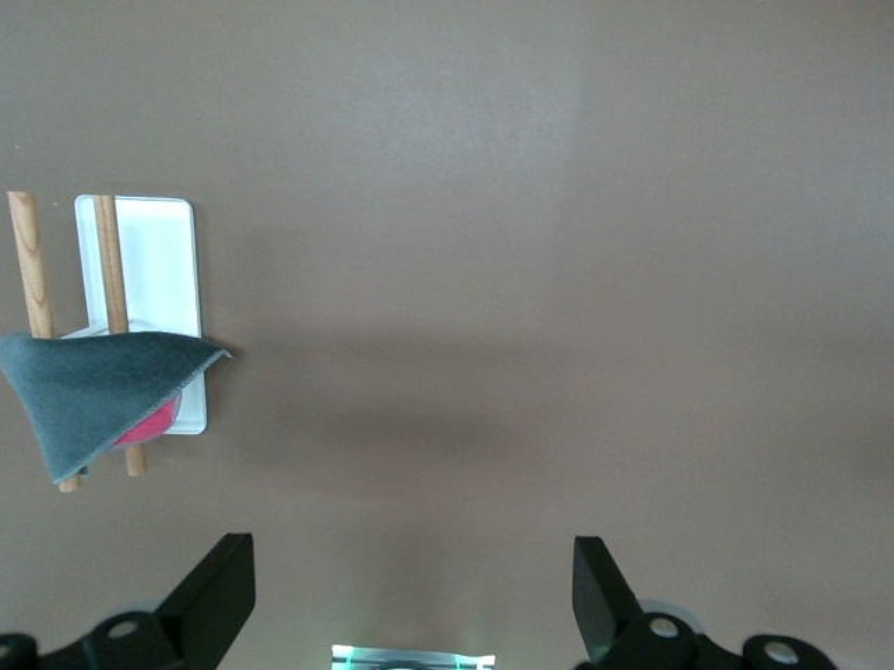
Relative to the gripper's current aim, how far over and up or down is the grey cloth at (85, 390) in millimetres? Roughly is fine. Left: 278mm, up: 1mm.
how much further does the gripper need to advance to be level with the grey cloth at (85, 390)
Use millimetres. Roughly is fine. 258mm.
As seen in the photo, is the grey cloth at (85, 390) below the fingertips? No.
